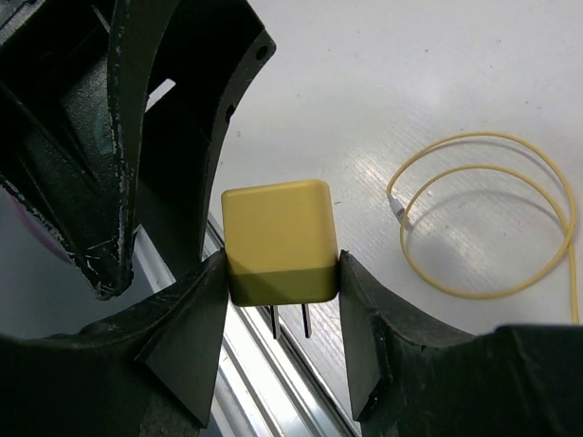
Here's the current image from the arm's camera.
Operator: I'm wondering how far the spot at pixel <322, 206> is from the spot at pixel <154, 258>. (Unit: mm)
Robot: approx. 345 mm
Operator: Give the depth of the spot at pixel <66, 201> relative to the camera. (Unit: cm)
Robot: approx. 12.5 cm
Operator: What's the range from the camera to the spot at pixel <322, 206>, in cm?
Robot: approx. 13.2 cm
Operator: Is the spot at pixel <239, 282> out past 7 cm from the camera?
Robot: yes
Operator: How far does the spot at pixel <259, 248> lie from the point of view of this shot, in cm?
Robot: approx. 13.6 cm
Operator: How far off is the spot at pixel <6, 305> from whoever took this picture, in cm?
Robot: approx. 52.9 cm
